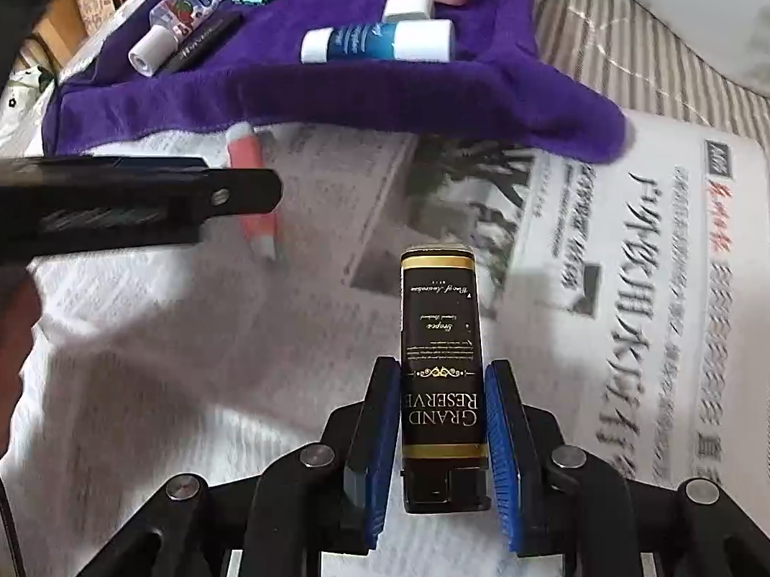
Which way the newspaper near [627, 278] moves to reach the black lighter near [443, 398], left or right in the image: left.
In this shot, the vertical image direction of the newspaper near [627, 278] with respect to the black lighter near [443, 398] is up.
